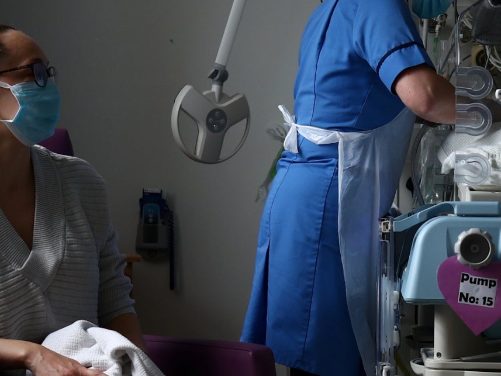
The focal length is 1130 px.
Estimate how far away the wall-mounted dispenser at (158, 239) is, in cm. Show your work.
Endpoints: (144, 188), (174, 290)
Physical span ≈ 29.0 cm
Span in pixels = √((174 − 144)² + (290 − 188)²) = 106 px
Distance from the camera = focal length × physical span / span in pixels = 1130 × 29.0 / 106 = 309.2 cm
